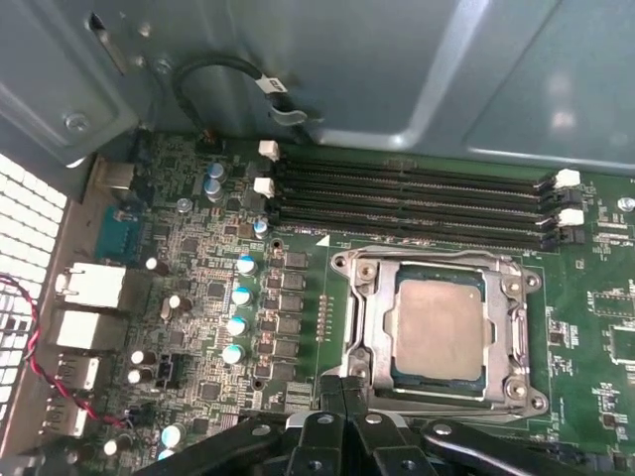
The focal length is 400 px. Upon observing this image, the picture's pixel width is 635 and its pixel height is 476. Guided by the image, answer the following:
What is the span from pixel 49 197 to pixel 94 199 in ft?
0.085

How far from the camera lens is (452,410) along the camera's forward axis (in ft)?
0.562

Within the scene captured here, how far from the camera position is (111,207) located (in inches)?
7.45

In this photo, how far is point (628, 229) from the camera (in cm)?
20.0

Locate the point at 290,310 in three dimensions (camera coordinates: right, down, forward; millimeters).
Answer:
(-12, 32, 183)

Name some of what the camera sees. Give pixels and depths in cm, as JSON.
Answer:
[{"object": "green board", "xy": [219, 298], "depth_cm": 18.8}, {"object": "cpu cover", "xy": [437, 266], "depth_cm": 18.7}]

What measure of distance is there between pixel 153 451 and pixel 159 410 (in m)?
0.017

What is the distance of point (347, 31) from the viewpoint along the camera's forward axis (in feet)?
0.467

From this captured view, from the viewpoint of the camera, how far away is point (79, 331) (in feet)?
0.512

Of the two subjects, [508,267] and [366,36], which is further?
[508,267]

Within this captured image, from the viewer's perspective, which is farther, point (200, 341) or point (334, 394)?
point (200, 341)

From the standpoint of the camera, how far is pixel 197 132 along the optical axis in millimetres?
209

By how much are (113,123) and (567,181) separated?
0.669ft

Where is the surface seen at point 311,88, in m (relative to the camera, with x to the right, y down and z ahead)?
(-0.002, -0.069, 0.175)

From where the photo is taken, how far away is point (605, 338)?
184mm

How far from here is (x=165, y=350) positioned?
0.593ft

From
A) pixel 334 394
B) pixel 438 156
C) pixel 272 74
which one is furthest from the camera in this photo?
pixel 438 156

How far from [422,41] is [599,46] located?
0.059 metres
